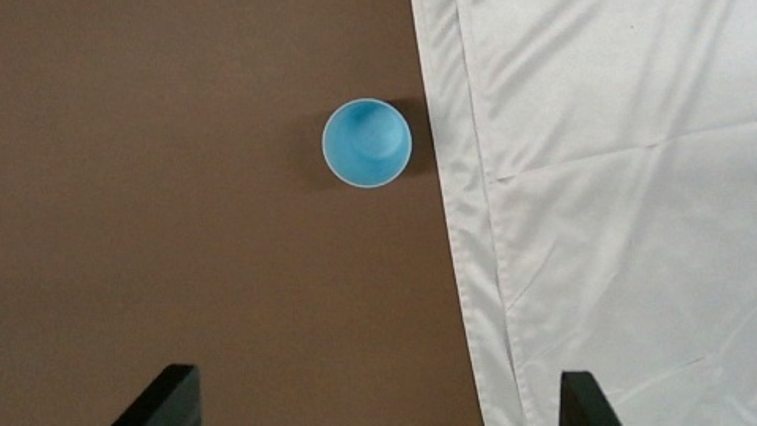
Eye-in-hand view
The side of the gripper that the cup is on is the left.
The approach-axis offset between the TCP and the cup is 43 cm.
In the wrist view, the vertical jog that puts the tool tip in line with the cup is 5 cm up.
